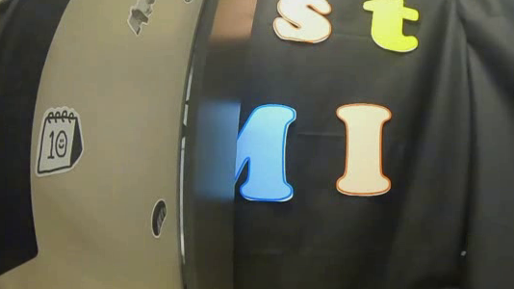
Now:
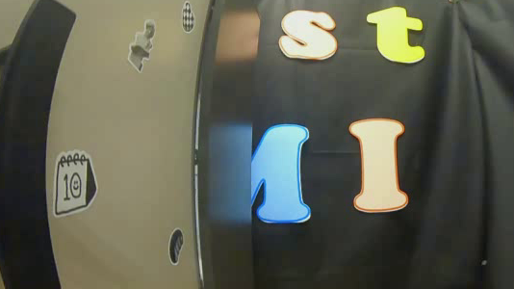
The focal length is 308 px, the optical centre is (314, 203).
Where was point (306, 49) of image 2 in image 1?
[300, 32]
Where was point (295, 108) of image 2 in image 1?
[284, 89]
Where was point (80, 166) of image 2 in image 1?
[67, 124]
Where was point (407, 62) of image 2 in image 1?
[400, 50]
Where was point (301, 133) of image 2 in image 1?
[289, 114]
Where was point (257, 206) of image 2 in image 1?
[240, 183]
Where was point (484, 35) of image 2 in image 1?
[480, 29]
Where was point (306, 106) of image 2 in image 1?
[295, 88]
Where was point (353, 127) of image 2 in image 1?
[341, 111]
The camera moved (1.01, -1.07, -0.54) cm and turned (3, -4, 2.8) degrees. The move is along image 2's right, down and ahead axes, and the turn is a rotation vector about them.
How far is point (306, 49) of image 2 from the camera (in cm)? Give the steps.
In image 1: (300, 32)
Lens distortion: too large to triangulate
Depth ≈ 84.8 cm
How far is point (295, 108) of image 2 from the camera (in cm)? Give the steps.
In image 1: (284, 89)
Lens distortion: too large to triangulate
Depth ≈ 84.7 cm
